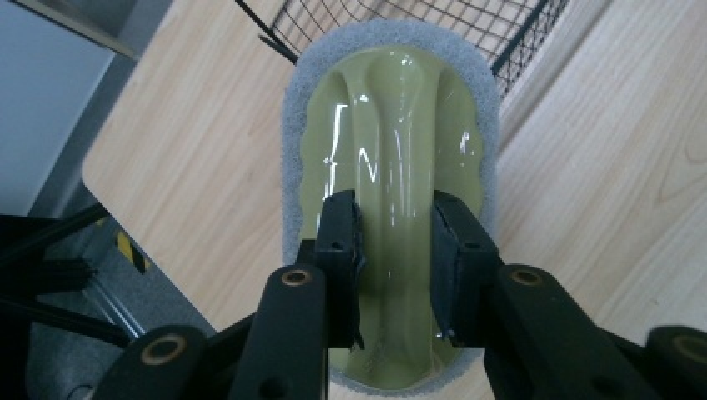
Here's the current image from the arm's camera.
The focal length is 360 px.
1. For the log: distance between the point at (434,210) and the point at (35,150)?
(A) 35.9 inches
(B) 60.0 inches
B
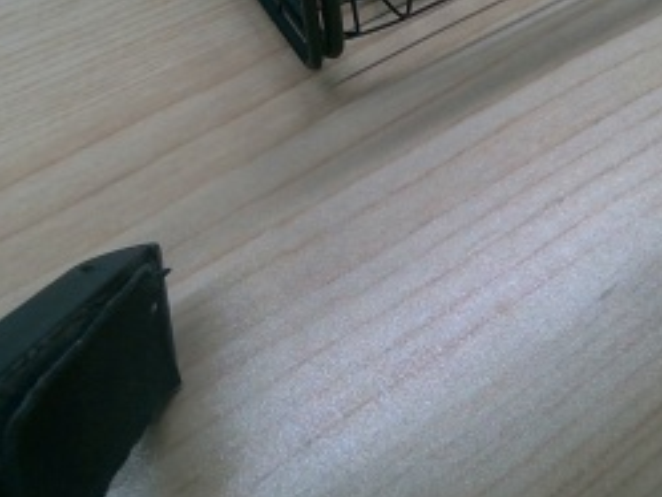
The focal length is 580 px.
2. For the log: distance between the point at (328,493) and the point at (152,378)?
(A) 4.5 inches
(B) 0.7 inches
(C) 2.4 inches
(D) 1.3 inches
D
